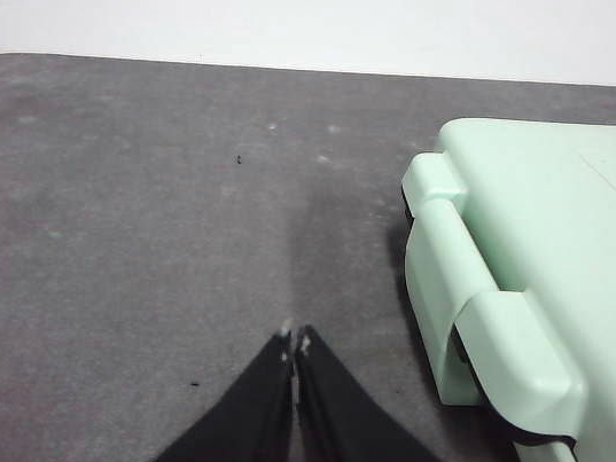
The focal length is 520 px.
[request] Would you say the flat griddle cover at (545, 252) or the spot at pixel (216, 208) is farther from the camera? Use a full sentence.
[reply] Checking the flat griddle cover at (545, 252) against the spot at pixel (216, 208), the farther from the camera turns out to be the spot at pixel (216, 208).
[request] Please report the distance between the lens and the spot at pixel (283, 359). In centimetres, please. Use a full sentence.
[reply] Seen from the camera, the spot at pixel (283, 359) lies at a depth of 10.1 cm.
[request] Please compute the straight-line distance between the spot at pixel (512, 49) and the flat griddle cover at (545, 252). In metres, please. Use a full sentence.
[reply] The 3D distance between the spot at pixel (512, 49) and the flat griddle cover at (545, 252) comes to 0.565 m.
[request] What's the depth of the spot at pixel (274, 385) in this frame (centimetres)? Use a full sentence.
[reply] The distance between the lens and the spot at pixel (274, 385) is 9.1 cm.
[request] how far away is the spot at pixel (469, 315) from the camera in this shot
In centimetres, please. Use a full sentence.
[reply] The camera is separated from the spot at pixel (469, 315) by 21.0 cm.
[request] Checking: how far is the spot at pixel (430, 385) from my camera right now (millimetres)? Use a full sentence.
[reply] The spot at pixel (430, 385) is at a depth of 268 mm.
